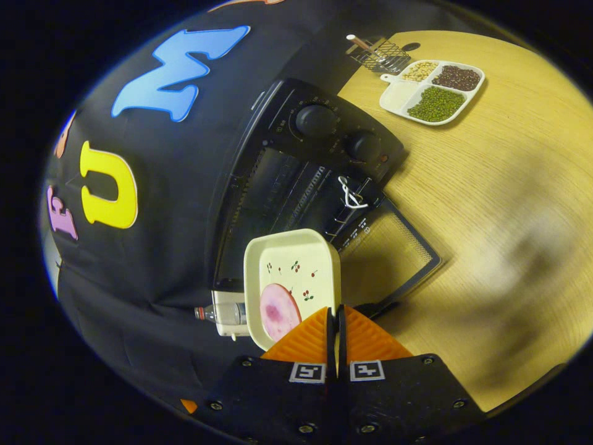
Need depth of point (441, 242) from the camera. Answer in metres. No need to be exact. around 0.17 metres
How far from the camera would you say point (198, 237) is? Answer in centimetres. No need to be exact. around 65 centimetres
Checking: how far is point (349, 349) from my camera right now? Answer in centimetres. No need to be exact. around 8 centimetres
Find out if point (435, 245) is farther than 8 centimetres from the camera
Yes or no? yes
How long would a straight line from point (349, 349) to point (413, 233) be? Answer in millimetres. around 137 millimetres
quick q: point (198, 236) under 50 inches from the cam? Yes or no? yes
